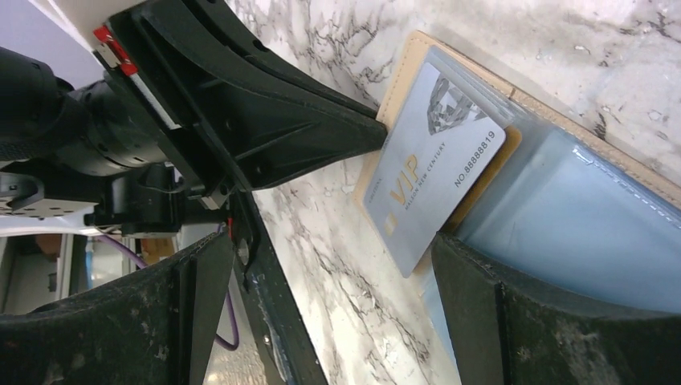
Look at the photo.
the point at 296,129 depth (from camera): 17.6 centimetres
the point at 465,184 or the point at 286,151 in front: the point at 465,184
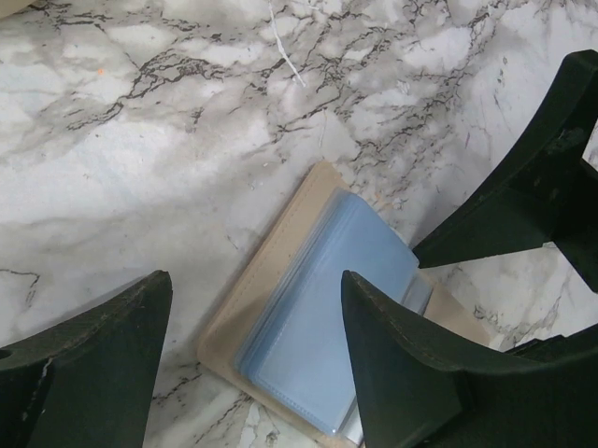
the point at 109,55 depth (from camera): 14.3 centimetres
the point at 570,275 or the point at 7,188 in front: the point at 7,188
